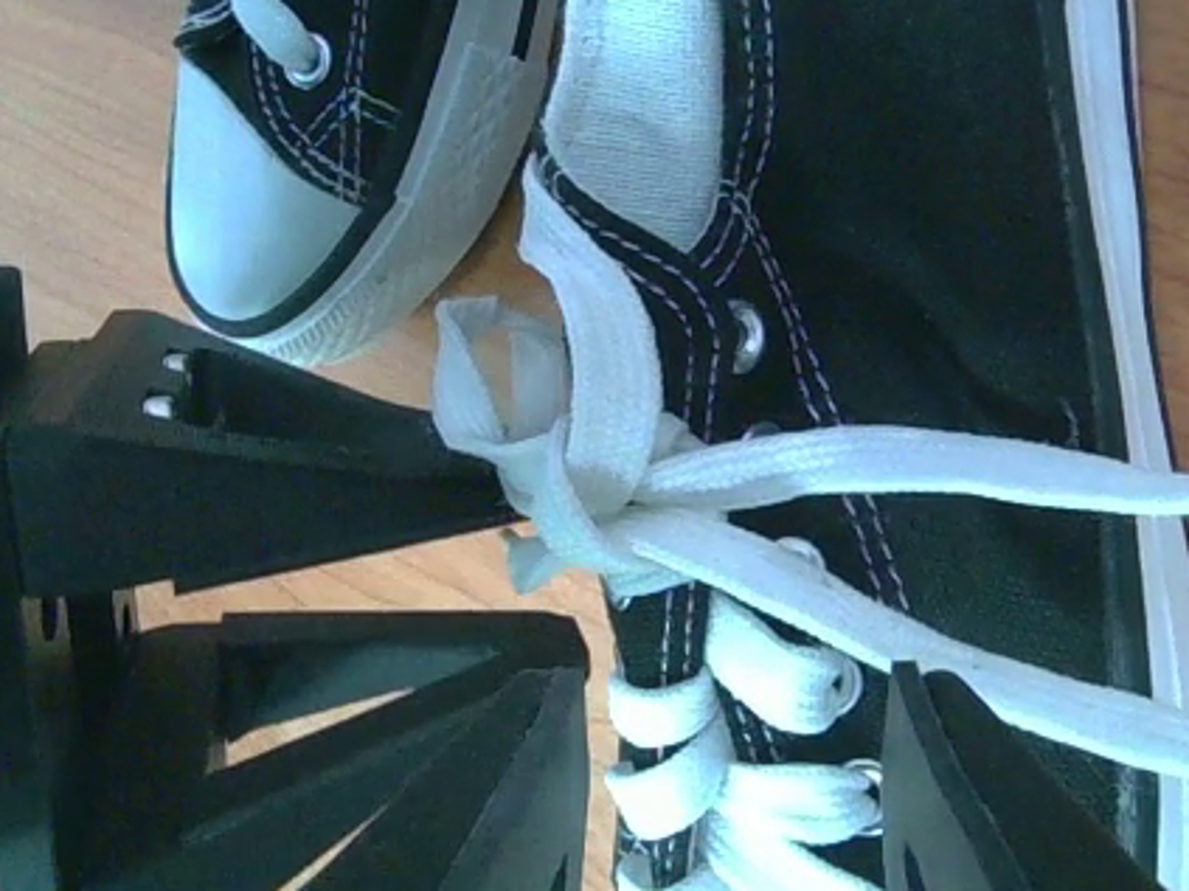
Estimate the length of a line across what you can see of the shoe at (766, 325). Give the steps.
True span: about 9.1 cm
Opposite edges: (445, 435), (1136, 199)
Span in pixels = sqrt((1136 - 445)^2 + (435 - 199)^2) = 730 px
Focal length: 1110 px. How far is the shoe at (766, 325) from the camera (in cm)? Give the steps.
Distance = focal length * true span / span in pixels = 1110 * 9.1 / 730 = 13.8 cm
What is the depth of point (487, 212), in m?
0.21
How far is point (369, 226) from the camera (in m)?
0.20
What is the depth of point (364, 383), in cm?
25.4
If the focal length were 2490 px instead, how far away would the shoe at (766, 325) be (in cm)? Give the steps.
Distance = focal length * true span / span in pixels = 2490 * 9.1 / 730 = 31.0 cm
